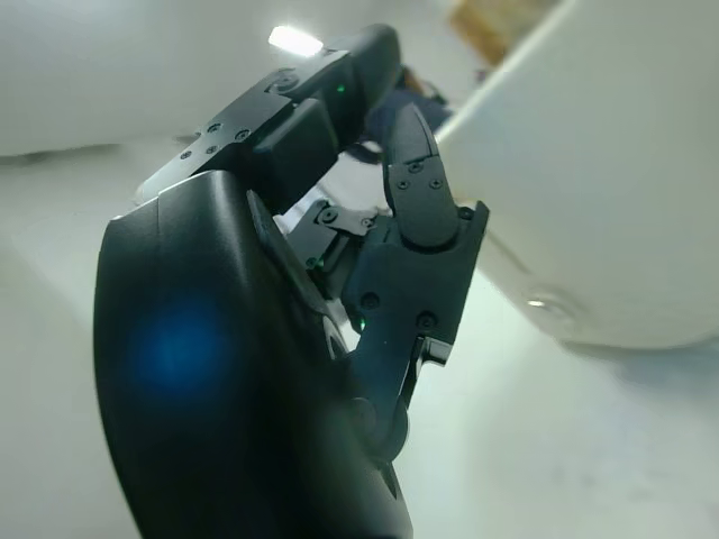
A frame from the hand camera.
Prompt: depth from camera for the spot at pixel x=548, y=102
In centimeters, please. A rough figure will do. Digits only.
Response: 14

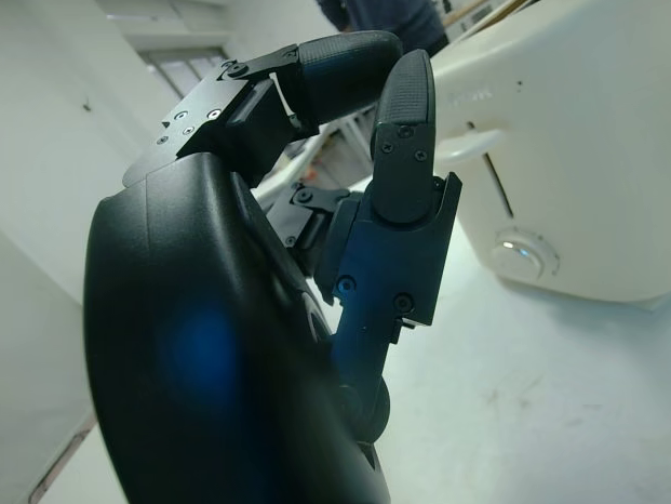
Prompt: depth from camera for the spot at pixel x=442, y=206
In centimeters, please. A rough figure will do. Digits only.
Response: 8

